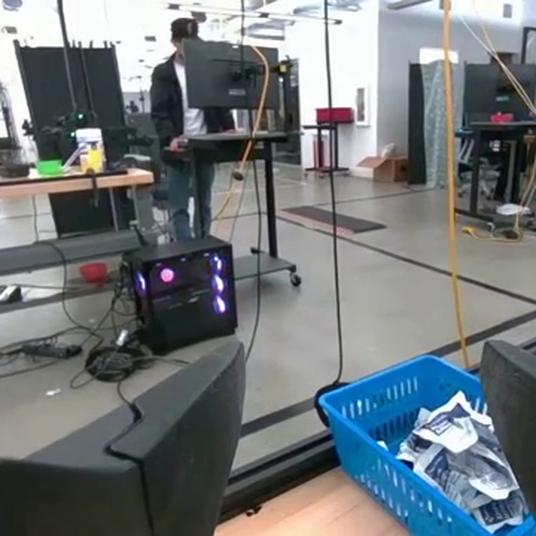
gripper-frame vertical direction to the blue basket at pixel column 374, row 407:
down
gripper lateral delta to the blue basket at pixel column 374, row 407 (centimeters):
right by 3.1
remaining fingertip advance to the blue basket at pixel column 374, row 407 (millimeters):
201
